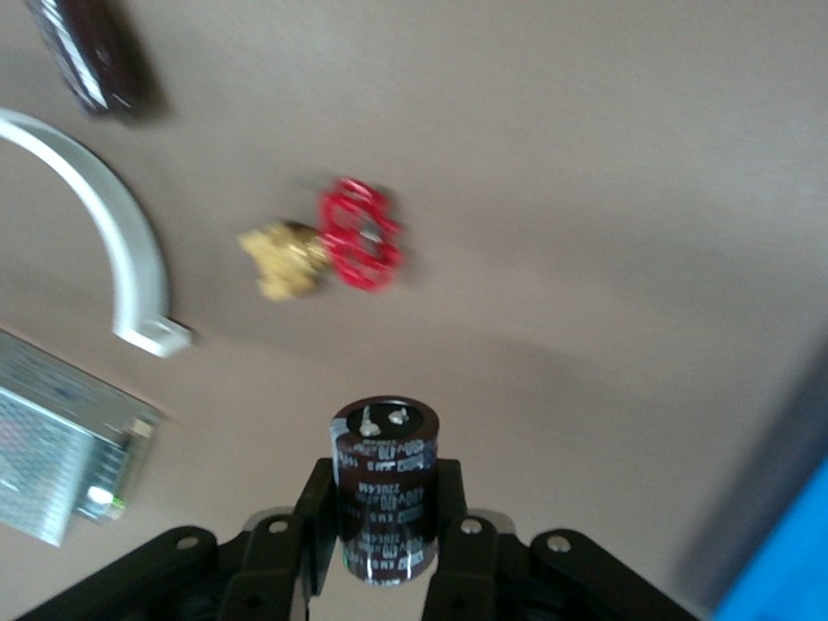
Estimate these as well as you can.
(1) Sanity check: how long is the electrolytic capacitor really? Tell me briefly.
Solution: End to end, the electrolytic capacitor spans about 0.054m.
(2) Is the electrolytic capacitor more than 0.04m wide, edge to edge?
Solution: Nope
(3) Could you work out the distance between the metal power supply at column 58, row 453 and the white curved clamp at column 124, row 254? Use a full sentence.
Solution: The real-world distance between the metal power supply and the white curved clamp is approximately 0.130m.
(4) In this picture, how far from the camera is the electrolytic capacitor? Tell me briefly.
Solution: The scene depth at the electrolytic capacitor is 0.134m.
